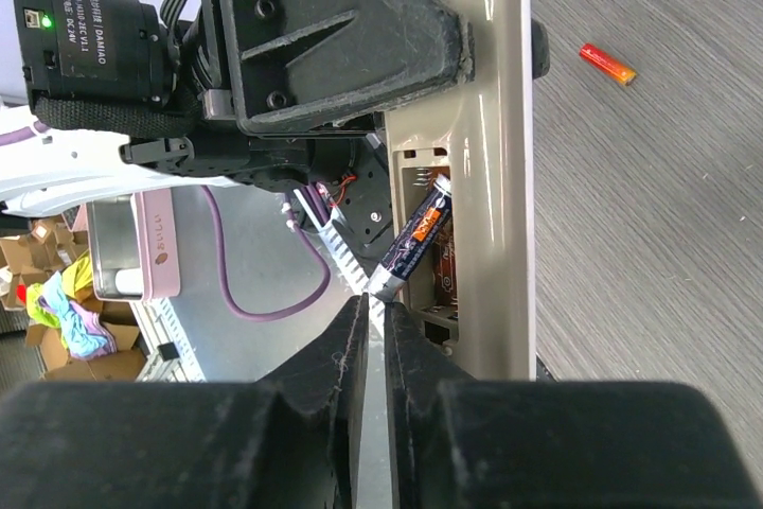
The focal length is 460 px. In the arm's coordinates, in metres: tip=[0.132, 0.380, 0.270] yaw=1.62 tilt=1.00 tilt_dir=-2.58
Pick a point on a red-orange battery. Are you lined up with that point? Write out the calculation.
Red-orange battery: pixel (591, 53)
Where the gripper would land if lowered vertically: (584, 263)
Offset right in the image ≈ 0.005 m
Offset up in the image ≈ 0.153 m
Image right, in the arm's axes = (cos(yaw), sin(yaw)) = (cos(1.62), sin(1.62)) = (-0.049, 0.999)
Image up, in the arm's axes = (-sin(yaw), cos(yaw)) = (-0.999, -0.049)
Move = offset right · image right + offset up · image up = 0.005 · (-0.049, 0.999) + 0.153 · (-0.999, -0.049) = (-0.153, -0.003) m
New position = tip + move = (0.132, 0.380) + (-0.153, -0.003) = (-0.021, 0.377) m
Length of the move = √((-0.153)² + (-0.003)²) = 0.153 m
Lined up (within 0.02 m)? 0.153 ≥ 0.02, so no
